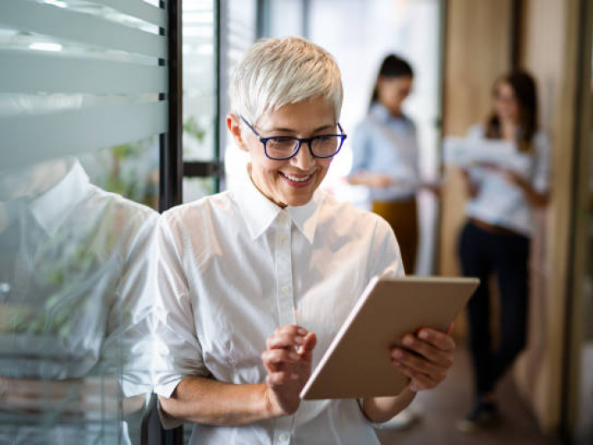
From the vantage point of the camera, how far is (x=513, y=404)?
12.2 ft

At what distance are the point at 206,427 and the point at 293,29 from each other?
12.3 ft

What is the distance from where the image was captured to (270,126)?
3.64ft

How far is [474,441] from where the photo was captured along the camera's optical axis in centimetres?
321

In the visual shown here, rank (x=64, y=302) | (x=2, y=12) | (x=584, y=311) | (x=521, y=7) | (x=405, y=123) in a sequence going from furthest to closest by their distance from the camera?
(x=521, y=7)
(x=405, y=123)
(x=584, y=311)
(x=64, y=302)
(x=2, y=12)

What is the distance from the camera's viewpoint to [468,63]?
4.56 meters

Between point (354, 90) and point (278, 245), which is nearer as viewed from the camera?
point (278, 245)

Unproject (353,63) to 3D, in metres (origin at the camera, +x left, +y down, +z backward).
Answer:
(-0.48, -1.36, -5.57)

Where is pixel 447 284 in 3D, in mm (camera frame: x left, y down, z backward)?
(-220, 90, -950)

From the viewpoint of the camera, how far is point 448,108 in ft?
15.1

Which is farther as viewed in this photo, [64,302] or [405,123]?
[405,123]

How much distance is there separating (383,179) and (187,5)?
7.29 ft

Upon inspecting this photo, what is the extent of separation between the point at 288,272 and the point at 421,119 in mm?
3983

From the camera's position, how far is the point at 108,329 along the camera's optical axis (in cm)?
112

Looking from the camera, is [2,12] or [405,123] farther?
[405,123]

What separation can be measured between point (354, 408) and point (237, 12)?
1626 millimetres

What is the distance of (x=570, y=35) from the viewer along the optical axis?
3127mm

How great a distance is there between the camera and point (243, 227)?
1.22 meters

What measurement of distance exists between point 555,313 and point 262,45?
2.69 m

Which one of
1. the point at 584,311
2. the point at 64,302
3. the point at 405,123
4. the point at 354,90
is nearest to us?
the point at 64,302

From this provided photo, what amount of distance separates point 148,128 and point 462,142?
2599mm

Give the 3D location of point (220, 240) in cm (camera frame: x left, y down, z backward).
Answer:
(14, 3, -121)

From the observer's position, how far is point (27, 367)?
0.87 metres
